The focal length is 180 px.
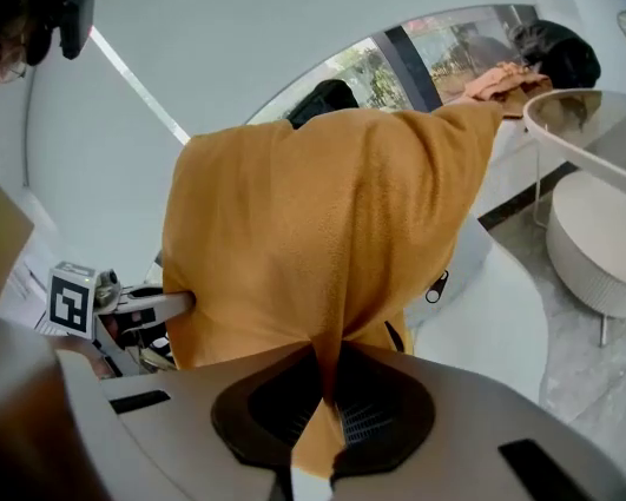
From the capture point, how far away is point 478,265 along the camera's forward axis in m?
0.224

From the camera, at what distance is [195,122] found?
0.504m

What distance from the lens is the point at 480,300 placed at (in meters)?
0.218

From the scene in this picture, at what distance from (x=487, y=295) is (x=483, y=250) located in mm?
77

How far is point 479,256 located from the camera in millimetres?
223

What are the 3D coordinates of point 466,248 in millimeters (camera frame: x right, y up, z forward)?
(255, 4, 234)

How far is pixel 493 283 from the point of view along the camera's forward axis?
205mm

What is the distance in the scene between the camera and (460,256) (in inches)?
9.46

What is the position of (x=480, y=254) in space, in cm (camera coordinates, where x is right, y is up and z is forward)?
(27.9, -0.6, 22.2)

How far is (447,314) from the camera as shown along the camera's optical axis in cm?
27.0

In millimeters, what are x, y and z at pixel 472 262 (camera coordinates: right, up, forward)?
(265, -20, 229)

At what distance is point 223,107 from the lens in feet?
1.582

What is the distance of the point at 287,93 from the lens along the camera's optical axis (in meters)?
0.506
